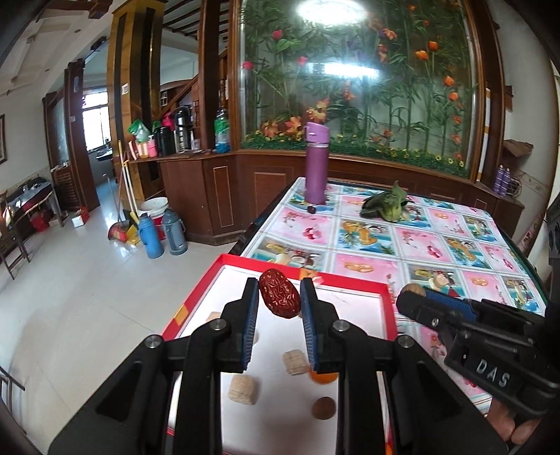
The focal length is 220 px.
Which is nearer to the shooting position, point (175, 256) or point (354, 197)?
point (354, 197)

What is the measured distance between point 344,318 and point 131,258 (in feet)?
5.93

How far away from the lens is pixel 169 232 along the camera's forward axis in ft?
4.85

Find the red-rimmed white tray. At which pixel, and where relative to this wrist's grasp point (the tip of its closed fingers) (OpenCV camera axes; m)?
[350, 284], offset (0.107, 0.044, 0.166)

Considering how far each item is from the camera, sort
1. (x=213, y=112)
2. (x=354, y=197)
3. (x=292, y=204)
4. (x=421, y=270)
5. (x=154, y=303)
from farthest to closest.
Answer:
(x=213, y=112) > (x=154, y=303) > (x=354, y=197) > (x=292, y=204) > (x=421, y=270)

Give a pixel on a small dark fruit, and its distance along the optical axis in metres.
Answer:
[312, 209], 0.536 metres

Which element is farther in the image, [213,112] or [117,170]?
[117,170]

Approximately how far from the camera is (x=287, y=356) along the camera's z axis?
19.2 cm

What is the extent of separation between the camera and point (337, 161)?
126.5cm

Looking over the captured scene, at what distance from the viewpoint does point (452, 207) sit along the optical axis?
55.1 centimetres

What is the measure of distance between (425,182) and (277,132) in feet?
3.45

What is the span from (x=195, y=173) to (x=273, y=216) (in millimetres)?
1115

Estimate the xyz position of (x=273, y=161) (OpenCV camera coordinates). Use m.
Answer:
(-0.030, -0.457, 1.372)

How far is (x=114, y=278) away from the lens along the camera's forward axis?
1.28m

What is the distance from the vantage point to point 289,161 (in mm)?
1343

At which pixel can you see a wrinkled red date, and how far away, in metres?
(280, 298), 0.110 metres

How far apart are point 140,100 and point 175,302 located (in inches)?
67.96

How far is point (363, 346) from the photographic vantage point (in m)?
0.06

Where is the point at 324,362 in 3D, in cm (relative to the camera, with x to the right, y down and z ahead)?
(1.6, 4.6, 6.4)

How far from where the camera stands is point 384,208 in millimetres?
494
